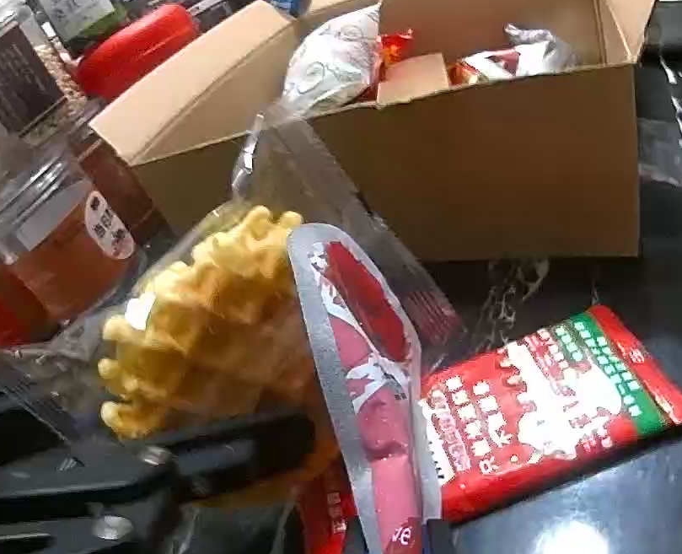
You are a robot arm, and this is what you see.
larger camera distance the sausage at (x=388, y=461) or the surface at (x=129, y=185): surface at (x=129, y=185)
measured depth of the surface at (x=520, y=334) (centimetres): 19.0
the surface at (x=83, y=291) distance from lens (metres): 0.320
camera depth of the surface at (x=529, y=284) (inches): 8.2
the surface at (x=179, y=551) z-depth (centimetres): 17.6
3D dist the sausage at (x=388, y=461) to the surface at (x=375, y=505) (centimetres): 0.9
